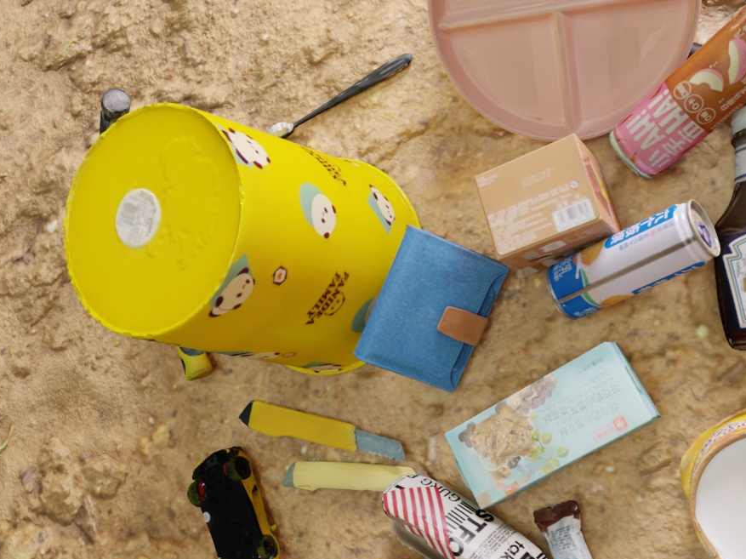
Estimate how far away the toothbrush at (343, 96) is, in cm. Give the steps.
Edges: (272, 135), (412, 58)
True size across the view ≈ 16.9 cm
Size in pixels = √((412 - 272)² + (135 - 58)²) = 160 px
Focal length ≈ 780 px
Depth = focal length × true size / size in pixels = 780 × 16.9 / 160 = 82.4 cm
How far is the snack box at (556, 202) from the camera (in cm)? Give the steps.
Edges: (489, 230), (604, 179)
True size across the view ≈ 10.9 cm
Size in pixels = √((604 - 489)² + (230 - 179)²) = 126 px
Depth = focal length × true size / size in pixels = 780 × 10.9 / 126 = 67.5 cm
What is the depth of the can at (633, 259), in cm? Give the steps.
Edges: (553, 300), (712, 223)
True size across the view ≈ 14.6 cm
Size in pixels = √((712 - 553)² + (300 - 223)²) = 177 px
Depth = focal length × true size / size in pixels = 780 × 14.6 / 177 = 64.3 cm
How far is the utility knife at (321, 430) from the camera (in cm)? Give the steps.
Edges: (242, 412), (404, 453)
True size across the view ≈ 17.0 cm
Size in pixels = √((404 - 242)² + (453 - 412)²) = 167 px
Depth = focal length × true size / size in pixels = 780 × 17.0 / 167 = 79.4 cm
